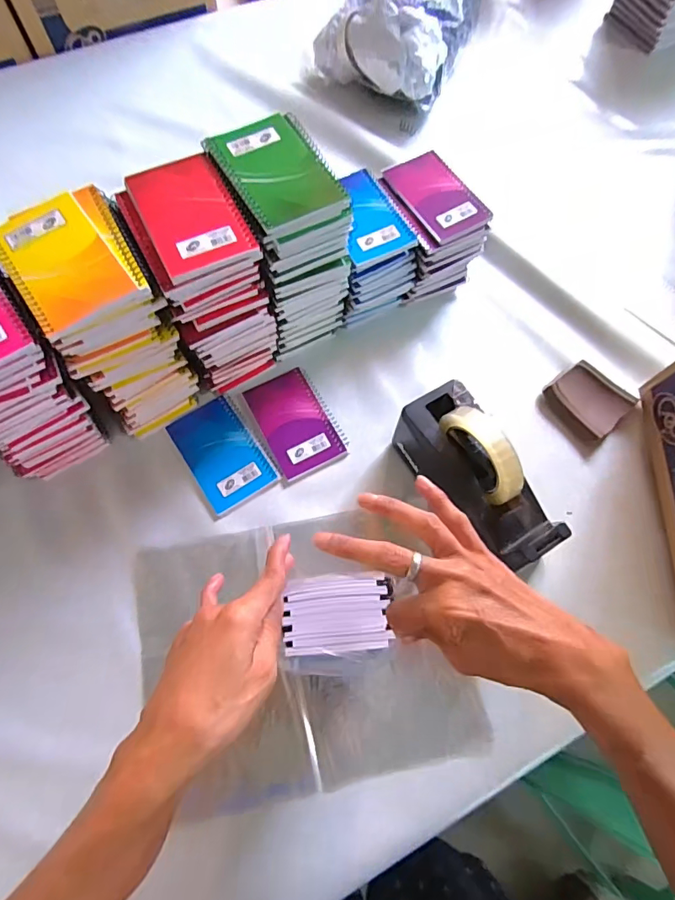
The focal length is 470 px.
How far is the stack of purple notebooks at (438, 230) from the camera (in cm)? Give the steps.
Edge pixels: (424, 153), (454, 290)
True size: about 18.5 cm
Size in the image = sqrt((454 - 424)^2 + (290 - 153)^2) = 140 px
Depth = focal length * true size / size in the image = 470 * 18.5 / 140 = 62.1 cm
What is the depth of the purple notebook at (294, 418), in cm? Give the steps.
Edge pixels: (266, 381), (317, 470)
True size: about 12.5 cm
Size in the image = sqrt((317 - 266)^2 + (470 - 381)^2) = 103 px
Depth = focal length * true size / size in the image = 470 * 12.5 / 103 = 57.0 cm
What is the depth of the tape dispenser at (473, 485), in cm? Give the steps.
Edge pixels: (416, 399), (536, 562)
True size: about 20.6 cm
Size in the image = sqrt((536 - 416)^2 + (562 - 399)^2) = 202 px
Depth = focal length * true size / size in the image = 470 * 20.6 / 202 = 47.9 cm
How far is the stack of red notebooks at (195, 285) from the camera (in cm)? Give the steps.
Edge pixels: (159, 165), (256, 376)
True size: about 25.4 cm
Size in the image = sqrt((256 - 159)^2 + (376 - 165)^2) = 232 px
Depth = focal length * true size / size in the image = 470 * 25.4 / 232 = 51.5 cm
